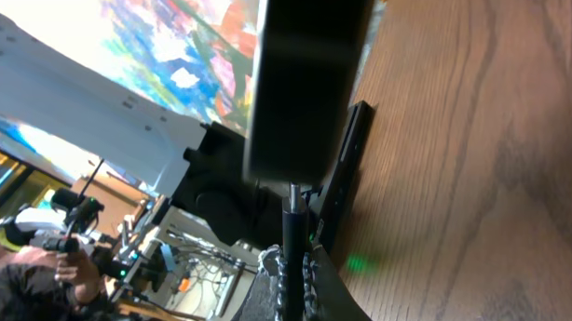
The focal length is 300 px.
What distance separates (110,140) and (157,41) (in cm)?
99.0

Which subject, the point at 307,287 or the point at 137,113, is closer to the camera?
the point at 307,287

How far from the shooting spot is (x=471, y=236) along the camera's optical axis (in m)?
0.205

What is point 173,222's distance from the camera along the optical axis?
134.6cm

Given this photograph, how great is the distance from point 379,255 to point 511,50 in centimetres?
22.0

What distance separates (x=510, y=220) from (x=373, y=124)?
225 mm

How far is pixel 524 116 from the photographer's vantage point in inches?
8.75

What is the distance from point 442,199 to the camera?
24.3cm

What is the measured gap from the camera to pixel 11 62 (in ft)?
0.710

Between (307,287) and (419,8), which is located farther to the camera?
(419,8)

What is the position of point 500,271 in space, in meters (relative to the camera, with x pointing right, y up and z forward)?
(0.128, -0.066, 0.179)

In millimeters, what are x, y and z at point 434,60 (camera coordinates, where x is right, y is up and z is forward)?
(179, 121, 361)

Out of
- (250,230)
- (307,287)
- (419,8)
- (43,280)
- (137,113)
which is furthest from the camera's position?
(43,280)

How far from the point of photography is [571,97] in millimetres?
202

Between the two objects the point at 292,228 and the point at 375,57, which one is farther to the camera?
the point at 375,57

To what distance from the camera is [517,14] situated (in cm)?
28.9

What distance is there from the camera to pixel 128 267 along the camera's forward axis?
3.988 ft

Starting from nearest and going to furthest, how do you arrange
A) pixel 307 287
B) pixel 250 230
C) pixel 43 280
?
pixel 307 287 → pixel 250 230 → pixel 43 280

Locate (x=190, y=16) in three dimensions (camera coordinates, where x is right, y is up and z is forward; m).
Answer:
(-0.294, 0.446, 0.924)

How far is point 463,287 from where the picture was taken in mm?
191

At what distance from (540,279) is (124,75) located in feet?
5.098

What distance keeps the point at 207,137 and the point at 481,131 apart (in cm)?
23.8

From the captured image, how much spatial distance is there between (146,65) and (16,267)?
0.896 meters
